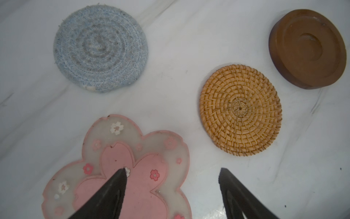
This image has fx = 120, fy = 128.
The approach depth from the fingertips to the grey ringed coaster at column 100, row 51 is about 10.1 cm.
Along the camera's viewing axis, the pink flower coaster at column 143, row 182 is 13.2 cm out.
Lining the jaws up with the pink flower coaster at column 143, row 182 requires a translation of 3.2 cm to the left and 4.0 cm down.
